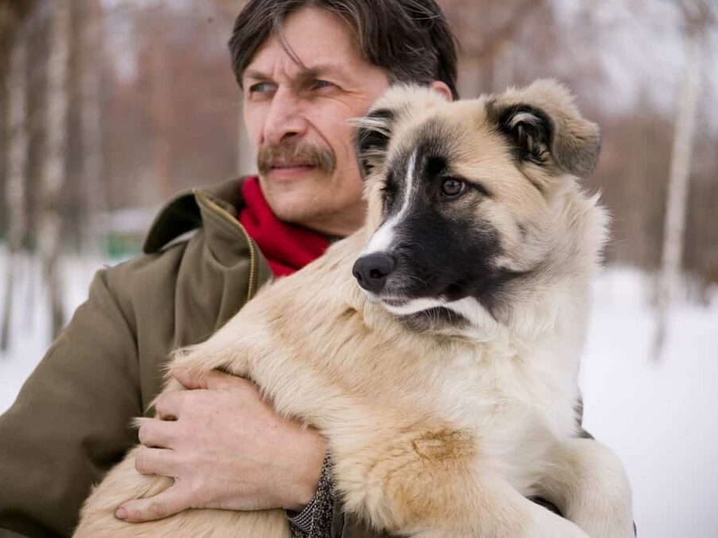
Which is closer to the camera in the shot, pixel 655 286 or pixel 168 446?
pixel 168 446

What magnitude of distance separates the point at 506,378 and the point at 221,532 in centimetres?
105

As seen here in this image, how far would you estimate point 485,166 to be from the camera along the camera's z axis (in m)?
2.20

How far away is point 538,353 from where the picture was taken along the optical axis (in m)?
2.15

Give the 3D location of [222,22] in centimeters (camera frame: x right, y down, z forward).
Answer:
(-200, -362, 897)

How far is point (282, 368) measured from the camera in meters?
2.13

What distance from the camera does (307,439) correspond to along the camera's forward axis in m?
2.06

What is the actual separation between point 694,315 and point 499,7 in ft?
33.6

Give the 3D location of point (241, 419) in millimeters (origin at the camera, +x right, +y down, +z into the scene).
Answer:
(-404, 520, 2105)

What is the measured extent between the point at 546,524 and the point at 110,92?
19.3 metres

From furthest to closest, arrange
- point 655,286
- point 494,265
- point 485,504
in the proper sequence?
point 655,286 > point 494,265 > point 485,504

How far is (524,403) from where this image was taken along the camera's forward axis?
6.62ft

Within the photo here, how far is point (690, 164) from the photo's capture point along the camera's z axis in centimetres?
1298

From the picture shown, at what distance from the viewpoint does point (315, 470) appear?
201 cm

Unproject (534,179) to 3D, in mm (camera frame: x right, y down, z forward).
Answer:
(625, -317, 2202)

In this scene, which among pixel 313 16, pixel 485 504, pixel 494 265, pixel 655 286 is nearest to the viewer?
pixel 485 504

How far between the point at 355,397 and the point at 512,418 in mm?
510

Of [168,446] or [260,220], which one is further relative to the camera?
[260,220]

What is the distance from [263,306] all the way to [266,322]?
3.2 inches

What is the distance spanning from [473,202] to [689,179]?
12932mm

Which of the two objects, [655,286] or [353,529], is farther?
[655,286]

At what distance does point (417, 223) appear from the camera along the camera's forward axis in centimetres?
213

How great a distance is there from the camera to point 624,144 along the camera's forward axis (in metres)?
17.0
